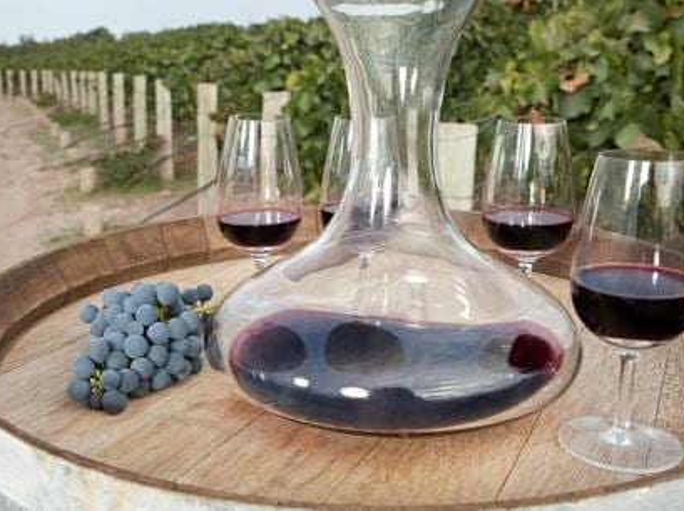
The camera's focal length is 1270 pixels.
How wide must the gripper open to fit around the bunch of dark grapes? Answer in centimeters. 7 cm
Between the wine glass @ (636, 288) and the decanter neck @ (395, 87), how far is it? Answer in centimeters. 17 cm
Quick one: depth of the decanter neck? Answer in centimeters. 70 cm
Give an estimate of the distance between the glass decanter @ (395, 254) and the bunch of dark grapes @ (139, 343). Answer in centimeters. 16 cm
